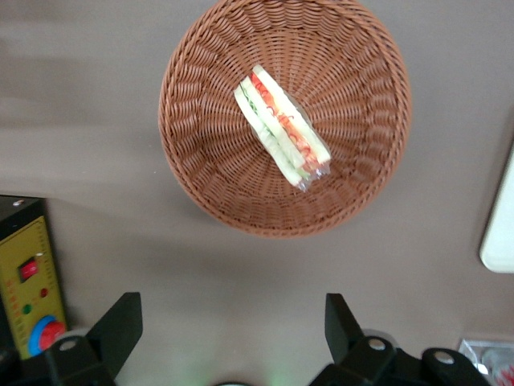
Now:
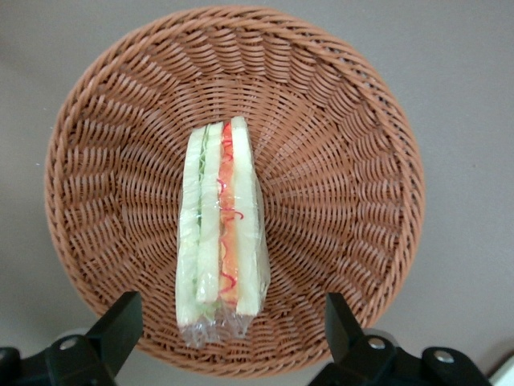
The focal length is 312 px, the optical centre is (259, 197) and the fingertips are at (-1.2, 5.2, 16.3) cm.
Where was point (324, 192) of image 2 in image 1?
[340, 99]
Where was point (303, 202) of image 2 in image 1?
[326, 109]
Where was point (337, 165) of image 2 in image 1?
[345, 78]
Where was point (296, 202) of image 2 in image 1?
[322, 110]
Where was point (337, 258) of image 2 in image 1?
[359, 144]
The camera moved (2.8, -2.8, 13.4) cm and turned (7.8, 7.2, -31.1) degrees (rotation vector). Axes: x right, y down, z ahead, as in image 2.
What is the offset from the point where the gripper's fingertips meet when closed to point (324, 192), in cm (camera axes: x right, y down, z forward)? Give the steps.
In image 1: (340, 99)
Lens distortion: small
With the camera's turn undone = (340, 99) rotated by (-7.8, -7.2, 31.1) degrees = (325, 187)
Disparity in y = 187 - 192 = -5 px, too small to triangulate
Depth ≈ 27.3 cm
Right of the camera = (x - centre x) × depth / focal length = (324 - 259) × 27.3 / 312 = 5.7 cm
Down from the camera = (y - centre y) × depth / focal length = (192 - 197) × 27.3 / 312 = -0.4 cm
From the fingertips = (right, down, depth) - fingertips = (5.7, -0.4, 27.3) - (-1.2, 5.2, 16.3) = (6.9, -5.6, 11.0) cm
Would closing now pinch that exact spot? no
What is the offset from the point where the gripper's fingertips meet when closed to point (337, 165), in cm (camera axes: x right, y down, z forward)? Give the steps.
In image 1: (345, 78)
Lens distortion: small
With the camera's turn undone = (345, 78) rotated by (-7.8, -7.2, 31.1) degrees = (338, 173)
Disparity in y = 173 - 165 = 8 px, too small to triangulate
Depth ≈ 26.9 cm
Right of the camera = (x - centre x) × depth / focal length = (337 - 259) × 26.9 / 312 = 6.7 cm
Down from the camera = (y - centre y) × depth / focal length = (165 - 197) × 26.9 / 312 = -2.8 cm
From the fingertips = (right, down, depth) - fingertips = (6.7, -2.8, 26.9) - (-1.2, 5.2, 16.3) = (7.9, -8.0, 10.6) cm
Would closing now pinch that exact spot? no
